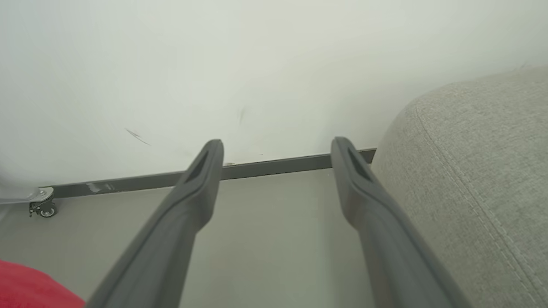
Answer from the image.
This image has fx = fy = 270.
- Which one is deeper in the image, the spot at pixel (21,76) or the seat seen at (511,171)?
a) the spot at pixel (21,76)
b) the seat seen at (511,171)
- a)
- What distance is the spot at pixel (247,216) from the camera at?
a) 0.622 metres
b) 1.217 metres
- a)
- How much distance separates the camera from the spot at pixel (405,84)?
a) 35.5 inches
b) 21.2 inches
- b)
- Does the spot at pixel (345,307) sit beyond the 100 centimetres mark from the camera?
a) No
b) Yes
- a)
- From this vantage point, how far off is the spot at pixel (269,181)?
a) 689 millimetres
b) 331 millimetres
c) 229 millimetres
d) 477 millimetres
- a)
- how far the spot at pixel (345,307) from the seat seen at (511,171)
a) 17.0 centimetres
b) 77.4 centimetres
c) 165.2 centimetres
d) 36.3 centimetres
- d)
